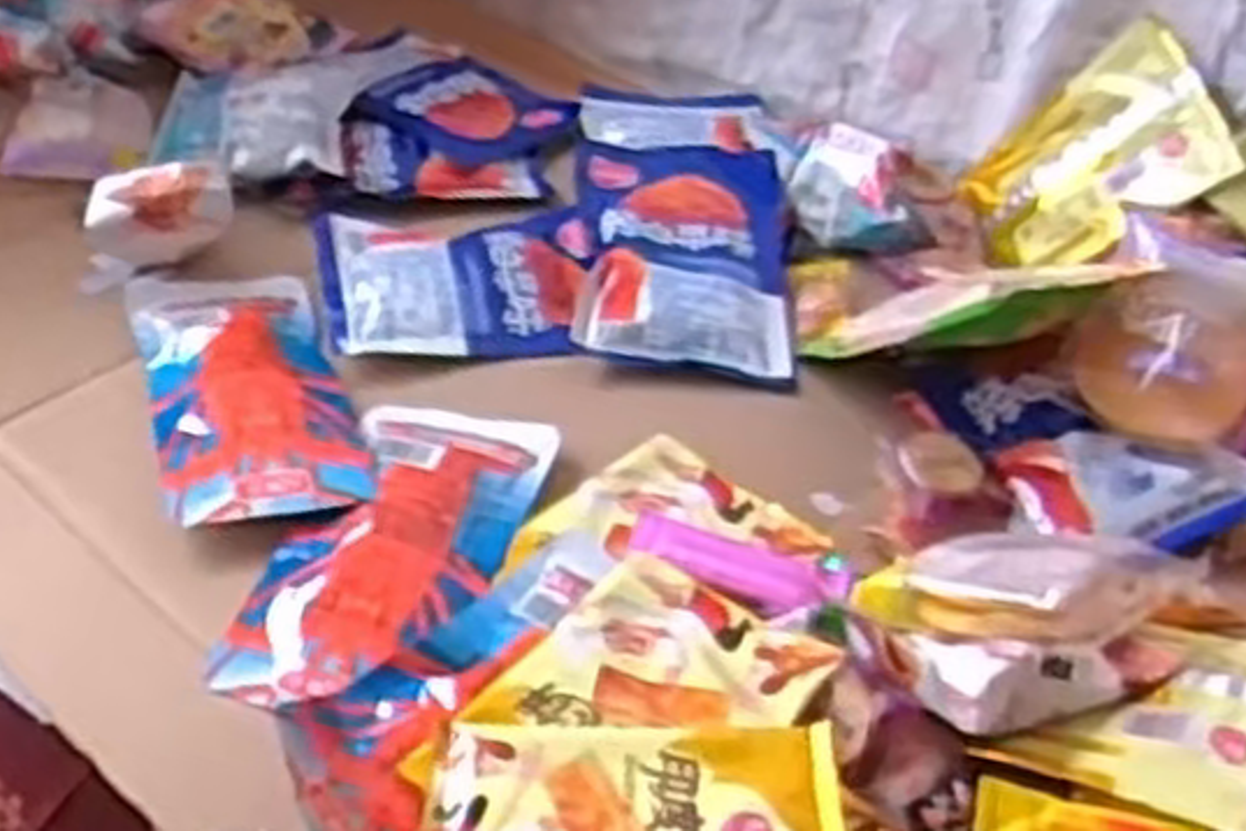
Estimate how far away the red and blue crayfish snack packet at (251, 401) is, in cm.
83.5
